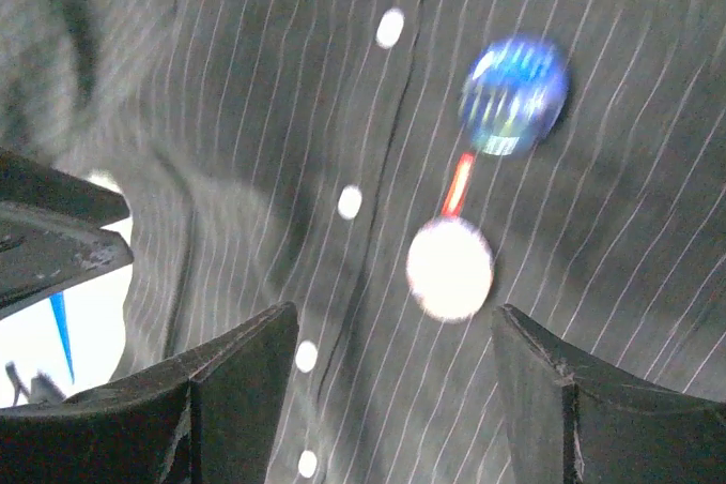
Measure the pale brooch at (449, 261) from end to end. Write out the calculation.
True span ≈ 4.8 cm
Endpoints: (449, 216), (449, 321)
Span in pixels = 321 − 216 = 105 px
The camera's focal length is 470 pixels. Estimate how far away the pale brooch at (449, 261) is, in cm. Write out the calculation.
Distance from the camera = focal length × true span ÷ span in pixels = 470 × 4.8 ÷ 105 = 21.5 cm
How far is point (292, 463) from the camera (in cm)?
28.8
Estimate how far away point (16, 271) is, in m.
0.170
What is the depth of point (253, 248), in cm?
27.8
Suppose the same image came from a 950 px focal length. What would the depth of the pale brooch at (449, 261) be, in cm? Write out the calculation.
Distance from the camera = focal length × true span ÷ span in pixels = 950 × 4.8 ÷ 105 = 43.4 cm
